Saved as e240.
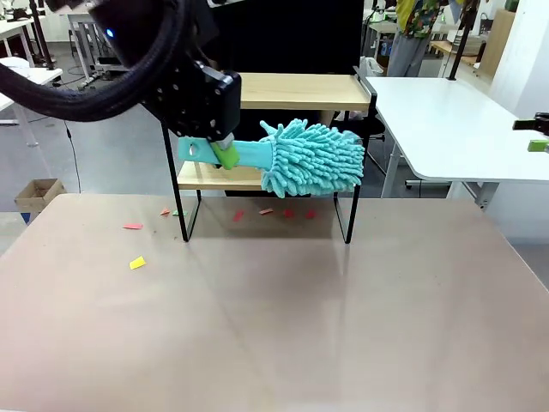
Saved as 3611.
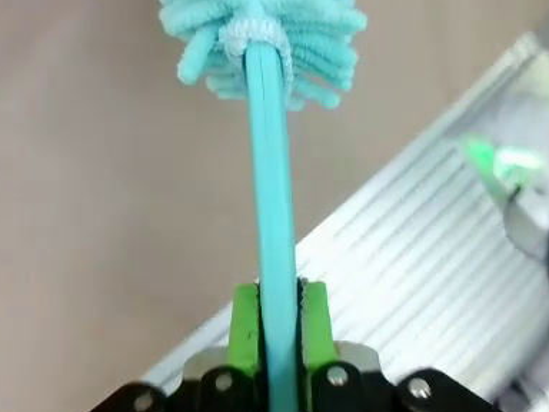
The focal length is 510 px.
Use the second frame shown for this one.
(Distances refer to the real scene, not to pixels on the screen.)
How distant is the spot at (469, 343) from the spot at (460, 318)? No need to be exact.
5 cm.
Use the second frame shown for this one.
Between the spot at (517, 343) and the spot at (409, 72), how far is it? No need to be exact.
55 cm.
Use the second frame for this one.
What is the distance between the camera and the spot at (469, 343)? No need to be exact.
79 cm.
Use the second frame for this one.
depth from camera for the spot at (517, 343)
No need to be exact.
82 cm.
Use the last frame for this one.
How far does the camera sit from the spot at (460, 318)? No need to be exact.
78 cm.
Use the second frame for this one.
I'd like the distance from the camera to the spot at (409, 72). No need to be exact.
56 cm.
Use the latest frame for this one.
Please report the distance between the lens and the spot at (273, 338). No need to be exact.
13 cm.
